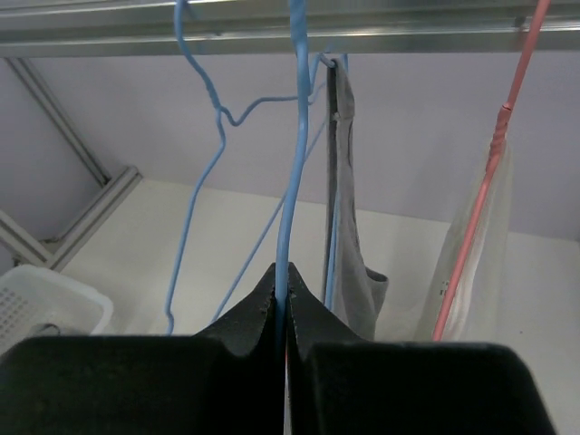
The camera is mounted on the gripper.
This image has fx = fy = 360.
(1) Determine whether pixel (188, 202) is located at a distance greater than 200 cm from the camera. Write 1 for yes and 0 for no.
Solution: 0
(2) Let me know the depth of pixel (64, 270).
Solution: 76.6 cm
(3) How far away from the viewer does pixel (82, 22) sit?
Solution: 23.0 cm
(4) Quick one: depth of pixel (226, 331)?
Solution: 8.2 cm
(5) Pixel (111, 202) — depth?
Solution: 86.8 cm
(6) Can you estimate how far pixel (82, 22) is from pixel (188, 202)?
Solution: 63.7 cm
